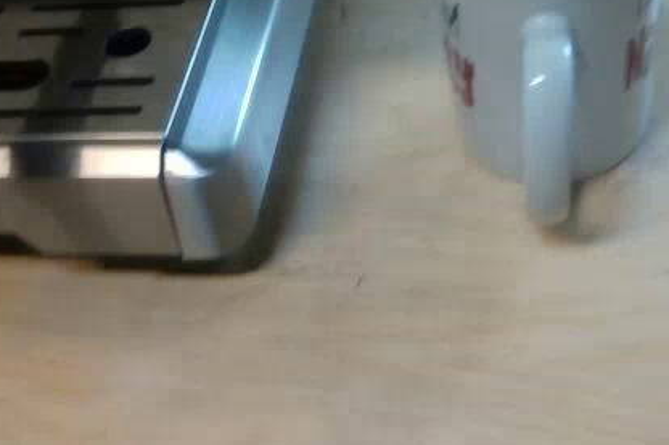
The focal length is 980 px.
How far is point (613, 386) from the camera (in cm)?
33.6
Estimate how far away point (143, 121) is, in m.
0.357
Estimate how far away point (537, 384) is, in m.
0.340
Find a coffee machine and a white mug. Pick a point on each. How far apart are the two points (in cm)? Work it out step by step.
Coffee machine: at (97, 74), depth ≈ 37.7 cm
White mug: at (550, 7), depth ≈ 32.1 cm
Gap in the image plane ≈ 16.6 cm
Depth gap = 37.7 - 32.1 = 5.6 cm
Distance = √(gap in the image plane² + depth gap²) = √(16.6² + 5.6²) = 17.5 cm
